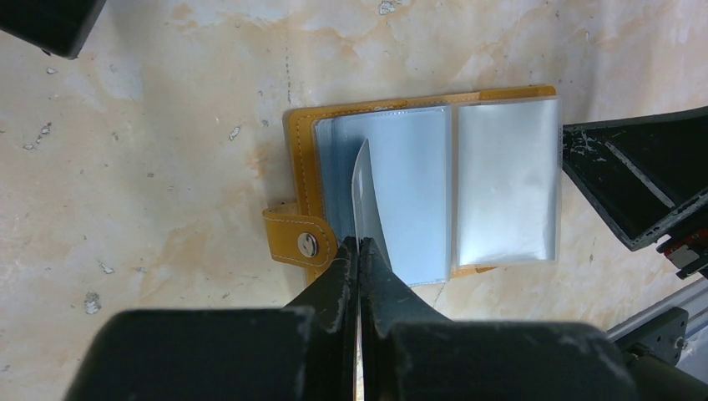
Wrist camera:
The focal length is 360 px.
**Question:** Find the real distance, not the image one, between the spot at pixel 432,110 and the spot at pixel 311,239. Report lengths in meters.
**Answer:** 0.085 meters.

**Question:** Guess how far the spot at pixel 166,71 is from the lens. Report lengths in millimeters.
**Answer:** 130 millimeters.

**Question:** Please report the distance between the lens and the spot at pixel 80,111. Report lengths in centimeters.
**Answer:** 12.2 centimeters.

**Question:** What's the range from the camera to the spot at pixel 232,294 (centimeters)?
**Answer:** 16.2 centimeters.

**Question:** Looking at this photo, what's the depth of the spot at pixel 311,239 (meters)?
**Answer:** 0.141 meters.

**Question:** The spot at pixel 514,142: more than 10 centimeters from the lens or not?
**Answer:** Yes.

